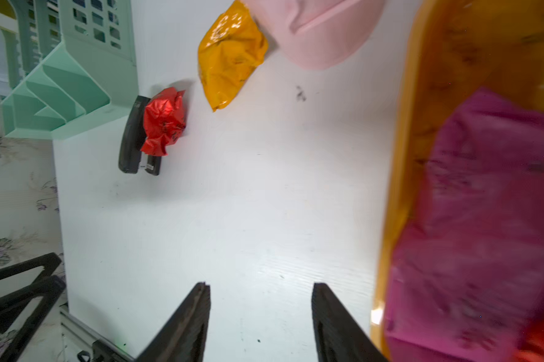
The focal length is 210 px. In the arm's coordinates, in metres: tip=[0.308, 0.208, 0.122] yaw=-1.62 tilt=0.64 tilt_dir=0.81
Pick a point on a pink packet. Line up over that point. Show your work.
Pink packet: at (487, 217)
Where the gripper would land: (317, 226)
Error right in the image ≈ 0.092 m
Error up in the image ≈ 0.034 m
Image right, in the arm's axes = (cos(yaw), sin(yaw)) = (cos(-1.62), sin(-1.62)) = (-0.049, -0.999)
Image up, in the arm's axes = (-sin(yaw), cos(yaw)) = (0.999, -0.049)
Move = error right × image right + error up × image up = 0.092 × (-0.049, -0.999) + 0.034 × (0.999, -0.049) = (0.029, -0.094) m
New position = tip + move = (0.308, 0.208) + (0.029, -0.094) = (0.337, 0.114) m
Length of the move = √(0.029² + (-0.094)²) = 0.098 m
Lined up already (within 0.02 m)? 0.098 ≥ 0.02, so no
